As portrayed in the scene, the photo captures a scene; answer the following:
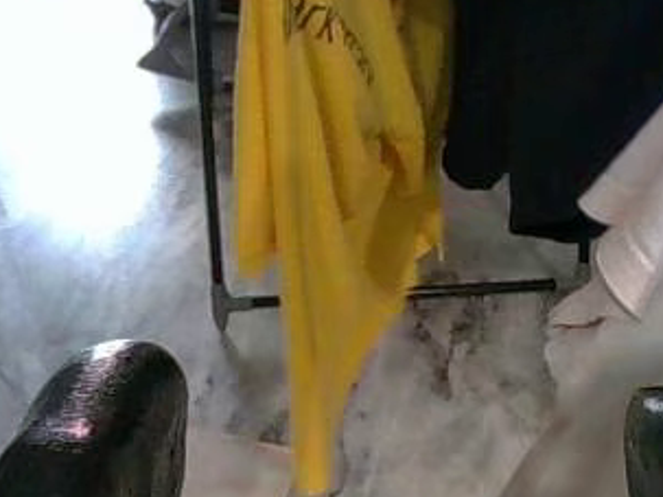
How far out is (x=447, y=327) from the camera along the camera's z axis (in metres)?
1.292

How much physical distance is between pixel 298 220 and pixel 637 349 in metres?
0.347

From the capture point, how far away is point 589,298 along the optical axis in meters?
0.357

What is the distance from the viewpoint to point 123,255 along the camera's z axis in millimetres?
1401

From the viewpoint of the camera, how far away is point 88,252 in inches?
55.23

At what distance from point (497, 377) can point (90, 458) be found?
3.845ft

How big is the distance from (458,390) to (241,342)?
1.023ft

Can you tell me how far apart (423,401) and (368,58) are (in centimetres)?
59.1

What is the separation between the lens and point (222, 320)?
1280mm

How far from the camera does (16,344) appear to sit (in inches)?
48.18

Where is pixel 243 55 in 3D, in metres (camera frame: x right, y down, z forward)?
(-0.059, -0.127, 0.604)

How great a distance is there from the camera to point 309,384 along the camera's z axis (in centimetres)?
75.7

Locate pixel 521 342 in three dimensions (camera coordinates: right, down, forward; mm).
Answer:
(276, 138, 1267)

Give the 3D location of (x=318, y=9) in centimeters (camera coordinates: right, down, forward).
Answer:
(-0.9, -15.9, 61.5)

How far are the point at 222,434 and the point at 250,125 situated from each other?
1.933 ft

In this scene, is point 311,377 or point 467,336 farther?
point 467,336

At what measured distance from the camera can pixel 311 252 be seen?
67.0cm

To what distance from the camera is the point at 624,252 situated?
33.0 cm

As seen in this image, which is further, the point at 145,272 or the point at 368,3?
the point at 145,272

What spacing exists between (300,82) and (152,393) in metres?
0.537
